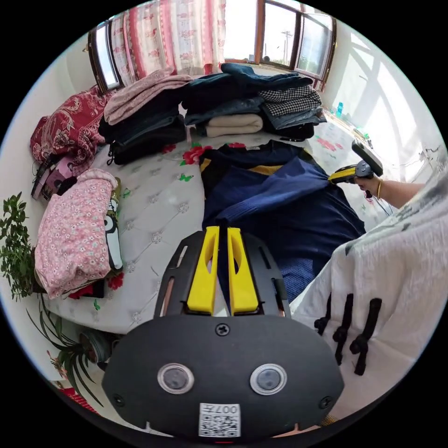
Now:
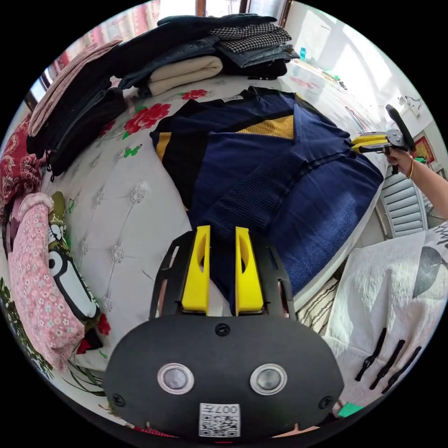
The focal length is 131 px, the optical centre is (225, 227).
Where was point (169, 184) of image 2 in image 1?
[205, 208]
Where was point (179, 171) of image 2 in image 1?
[213, 203]
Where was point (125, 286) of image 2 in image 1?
[153, 259]
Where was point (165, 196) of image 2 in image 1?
[200, 215]
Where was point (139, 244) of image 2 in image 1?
[175, 237]
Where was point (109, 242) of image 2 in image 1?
[153, 229]
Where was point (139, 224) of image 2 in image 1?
[179, 225]
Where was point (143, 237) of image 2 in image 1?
[179, 234]
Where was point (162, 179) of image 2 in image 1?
[201, 204]
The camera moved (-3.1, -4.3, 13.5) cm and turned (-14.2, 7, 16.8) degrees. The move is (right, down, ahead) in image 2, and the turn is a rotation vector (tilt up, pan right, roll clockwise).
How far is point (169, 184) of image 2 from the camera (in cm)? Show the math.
In image 1: (205, 208)
Lens distortion: too large to triangulate
Depth ~ 22.6 cm
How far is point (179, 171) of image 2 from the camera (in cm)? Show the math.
In image 1: (213, 203)
Lens distortion: too large to triangulate
Depth ~ 21.8 cm
